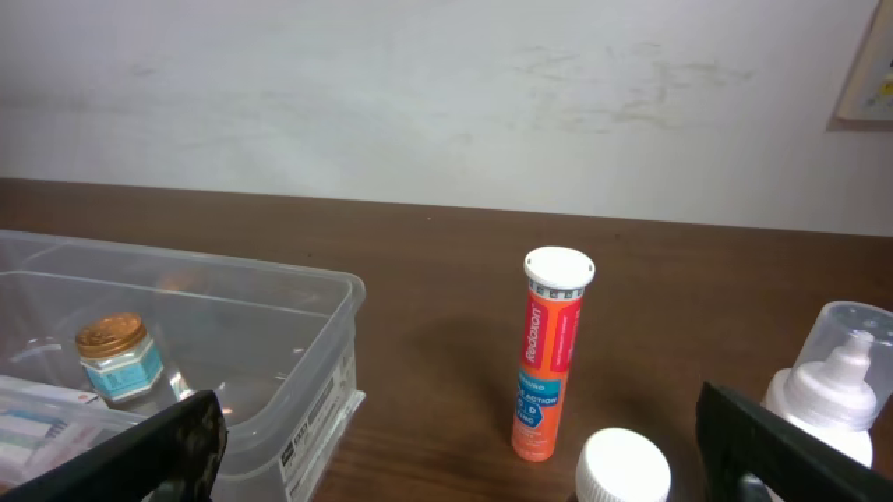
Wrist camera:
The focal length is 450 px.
Gripper direction (vertical, image) to get closer to the white cap at (621, 466): down.
For the white bottle at (826, 395) to get to the container at (560, 269), it must be dragged across the image to the left.
The photo shows the white cap at (621, 466), relative to the white bottle at (826, 395), on the left.
